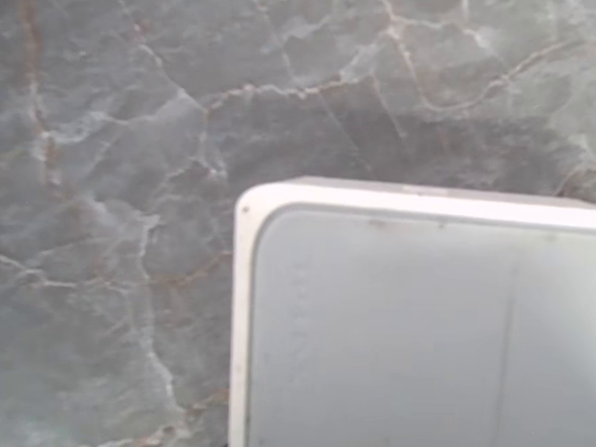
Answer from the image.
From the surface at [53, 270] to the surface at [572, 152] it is 10.9 cm.
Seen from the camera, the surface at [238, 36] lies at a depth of 9.4 cm.
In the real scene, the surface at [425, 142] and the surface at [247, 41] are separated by 3.9 cm, point to point.
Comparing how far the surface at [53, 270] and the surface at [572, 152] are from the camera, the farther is the surface at [53, 270].
